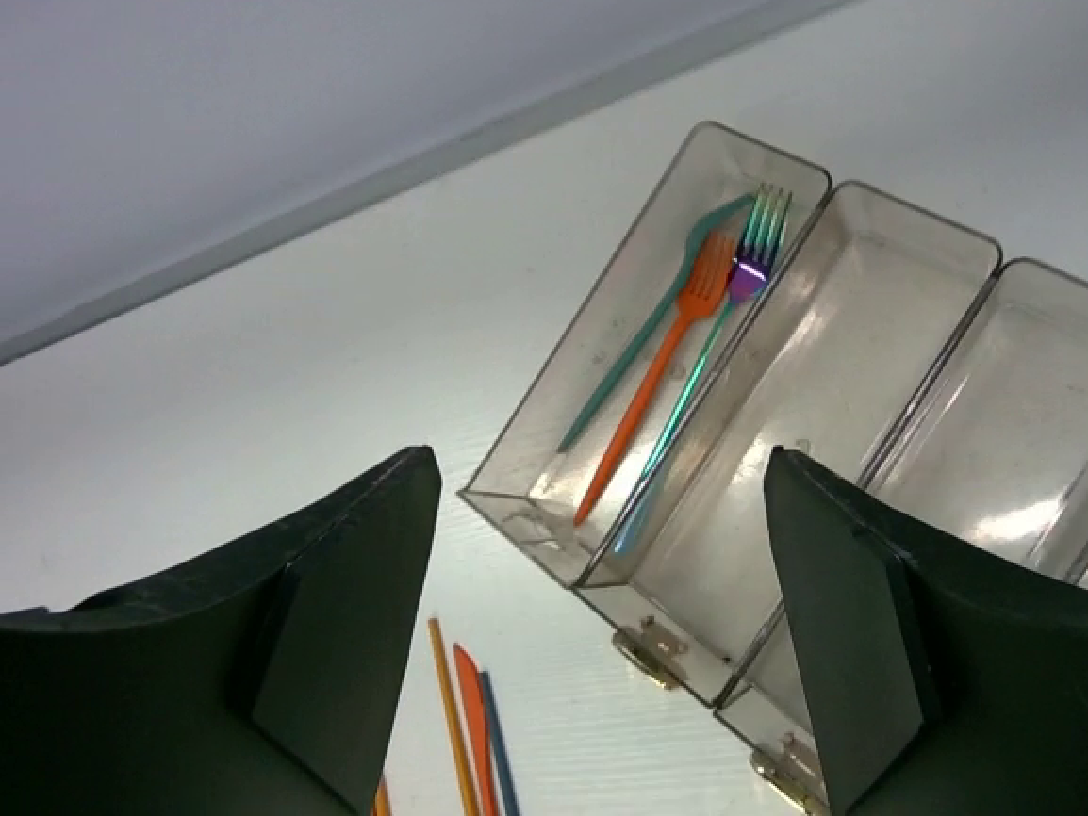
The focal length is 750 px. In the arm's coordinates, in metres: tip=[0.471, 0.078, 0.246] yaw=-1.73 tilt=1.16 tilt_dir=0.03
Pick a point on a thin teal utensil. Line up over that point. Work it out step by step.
Thin teal utensil: pixel (743, 202)
Where the gripper would land: (797, 520)
Error right in the picture ≈ -0.015 m
Error up in the picture ≈ 0.170 m
Picture right, in the arm's axes = (cos(yaw), sin(yaw)) = (cos(-1.73), sin(-1.73)) = (-0.159, -0.987)
Picture up, in the arm's axes = (-sin(yaw), cos(yaw)) = (0.987, -0.159)
Move = error right × picture right + error up × picture up = -0.015 × (-0.159, -0.987) + 0.170 × (0.987, -0.159) = (0.170, -0.012) m
Target = tip + move = (0.471, 0.078) + (0.170, -0.012) = (0.641, 0.066) m
Distance to move = √(0.170² + (-0.012)²) = 0.170 m
Lined up before the move (within 0.02 m)? 0.170 ≥ 0.02, so no
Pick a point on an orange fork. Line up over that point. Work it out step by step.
Orange fork: pixel (702, 296)
Where the gripper would land: (797, 520)
Error right in the picture ≈ -0.042 m
Error up in the picture ≈ 0.120 m
Picture right, in the arm's axes = (cos(yaw), sin(yaw)) = (cos(-1.73), sin(-1.73)) = (-0.159, -0.987)
Picture up, in the arm's axes = (-sin(yaw), cos(yaw)) = (0.987, -0.159)
Move = error right × picture right + error up × picture up = -0.042 × (-0.159, -0.987) + 0.120 × (0.987, -0.159) = (0.125, 0.022) m
Target = tip + move = (0.471, 0.078) + (0.125, 0.022) = (0.596, 0.100) m
Distance to move = √(0.125² + 0.022²) = 0.127 m
Lined up before the move (within 0.02 m)? 0.127 ≥ 0.02, so no
